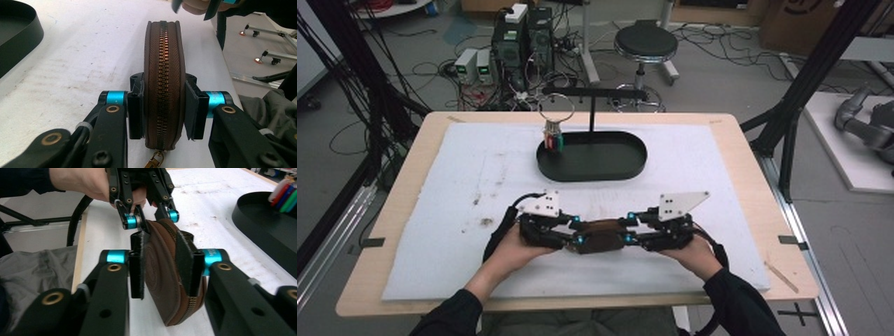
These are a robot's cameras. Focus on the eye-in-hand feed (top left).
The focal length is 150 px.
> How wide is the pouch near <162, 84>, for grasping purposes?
2.4 centimeters
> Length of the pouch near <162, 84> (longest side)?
9.1 centimeters
